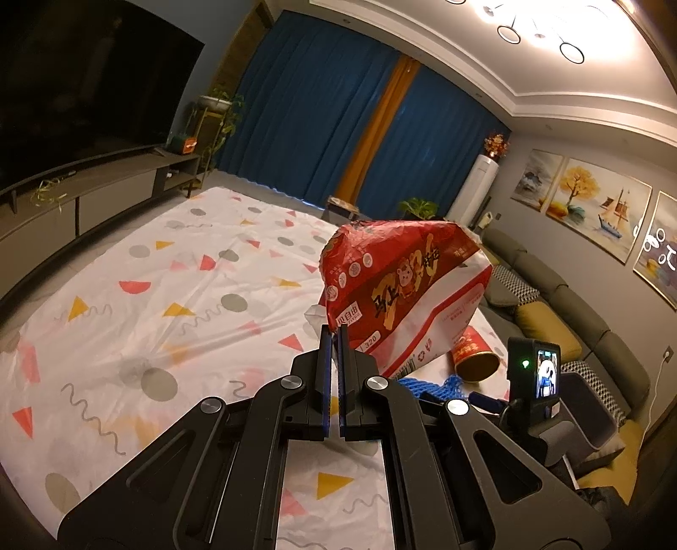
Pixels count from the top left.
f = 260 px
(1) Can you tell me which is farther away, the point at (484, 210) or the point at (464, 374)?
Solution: My answer is the point at (484, 210).
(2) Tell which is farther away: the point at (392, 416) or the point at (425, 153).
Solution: My answer is the point at (425, 153).
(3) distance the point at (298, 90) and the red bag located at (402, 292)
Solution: The distance is about 332 cm.
